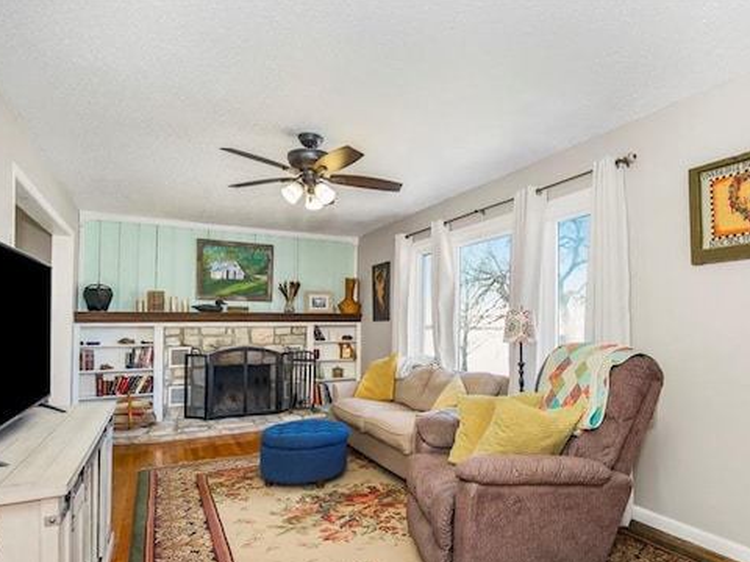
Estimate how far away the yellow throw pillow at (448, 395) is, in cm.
363.5
